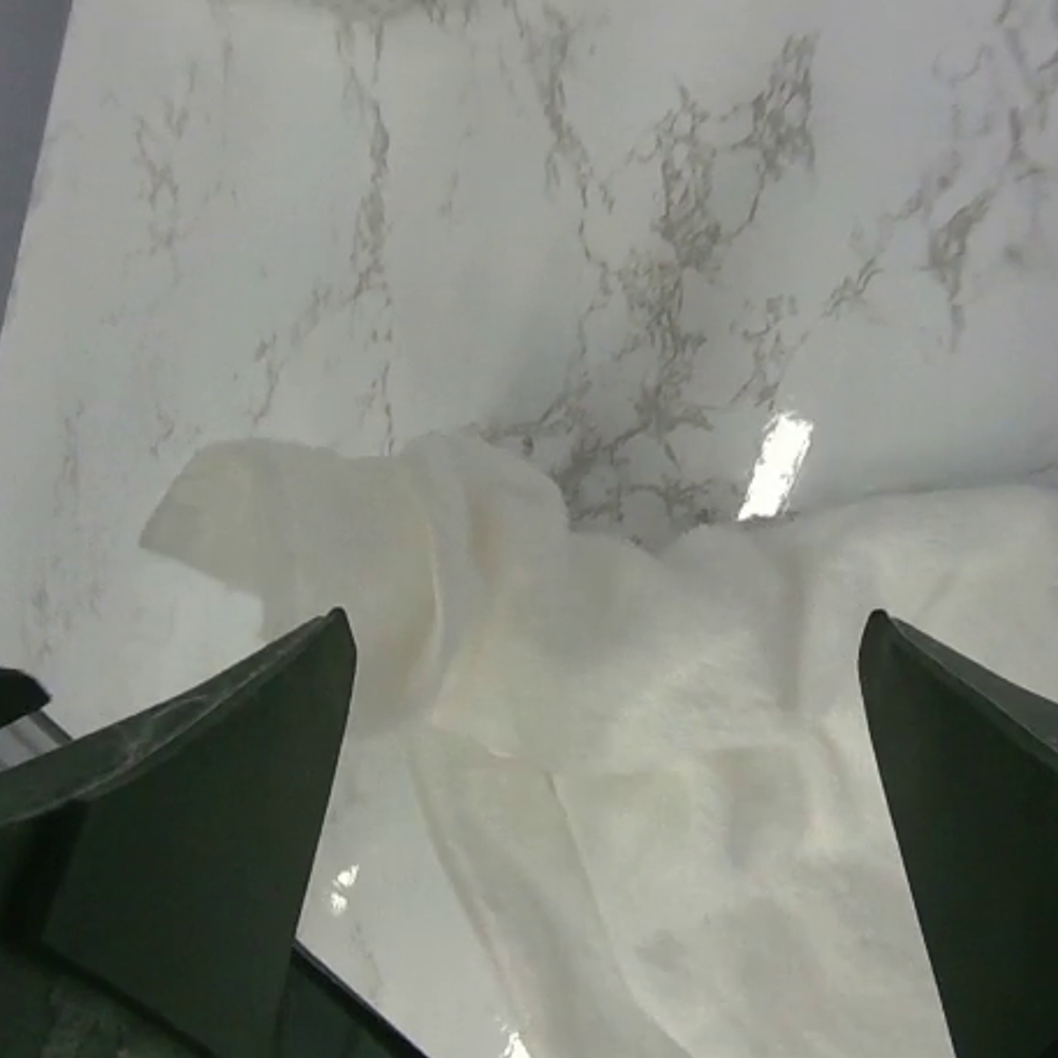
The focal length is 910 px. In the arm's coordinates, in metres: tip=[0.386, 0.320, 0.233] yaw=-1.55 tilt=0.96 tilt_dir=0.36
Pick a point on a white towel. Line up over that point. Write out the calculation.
White towel: pixel (630, 725)
Spot straight below the gripper: (831, 580)
Offset right in the image ≈ -0.060 m
Offset up in the image ≈ -0.048 m
Image right, in the arm's axes = (cos(yaw), sin(yaw)) = (cos(-1.55), sin(-1.55)) = (0.021, -1.000)
Image up, in the arm's axes = (-sin(yaw), cos(yaw)) = (1.000, 0.021)
Move = offset right * image right + offset up * image up = -0.060 * (0.021, -1.000) + (-0.048) * (1.000, 0.021) = (-0.049, 0.059) m
Target = tip + move = (0.386, 0.320) + (-0.049, 0.059) = (0.337, 0.379) m
Length of the move = sqrt((-0.049)^2 + 0.059^2) = 0.077 m
Lined up already (within 0.02 m)? 0.077 >= 0.02, so no
